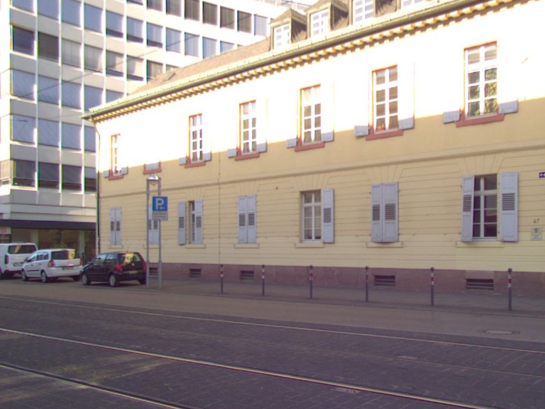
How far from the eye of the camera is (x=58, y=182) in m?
43.7

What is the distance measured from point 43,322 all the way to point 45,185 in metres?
39.6

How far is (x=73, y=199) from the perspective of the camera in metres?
44.4

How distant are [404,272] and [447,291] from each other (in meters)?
1.70

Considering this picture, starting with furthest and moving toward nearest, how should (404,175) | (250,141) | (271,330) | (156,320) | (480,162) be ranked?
(250,141)
(404,175)
(480,162)
(156,320)
(271,330)

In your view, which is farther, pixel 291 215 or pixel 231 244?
pixel 231 244

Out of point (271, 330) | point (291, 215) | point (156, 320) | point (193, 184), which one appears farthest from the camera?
point (193, 184)

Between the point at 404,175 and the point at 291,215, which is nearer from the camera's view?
the point at 404,175

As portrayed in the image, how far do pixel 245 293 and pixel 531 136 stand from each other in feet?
34.0

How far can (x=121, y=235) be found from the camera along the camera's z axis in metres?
30.3

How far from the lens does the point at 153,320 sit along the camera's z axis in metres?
11.0

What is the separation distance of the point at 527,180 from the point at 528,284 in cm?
297

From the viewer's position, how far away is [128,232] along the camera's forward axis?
97.8ft

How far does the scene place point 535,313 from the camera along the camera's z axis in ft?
38.0

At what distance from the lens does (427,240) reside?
17.5m

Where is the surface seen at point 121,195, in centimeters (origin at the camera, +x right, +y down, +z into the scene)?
(-815, -43, 3036)

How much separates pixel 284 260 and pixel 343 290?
3.88 metres

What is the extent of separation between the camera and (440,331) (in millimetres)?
9227

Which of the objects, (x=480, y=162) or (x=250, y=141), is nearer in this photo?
(x=480, y=162)

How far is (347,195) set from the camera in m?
19.9

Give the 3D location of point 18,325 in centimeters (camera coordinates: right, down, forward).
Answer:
(-478, 224, 1052)

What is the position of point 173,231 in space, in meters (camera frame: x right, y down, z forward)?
(-4.84, 1.35, 27.08)

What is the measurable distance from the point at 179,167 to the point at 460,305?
16929mm
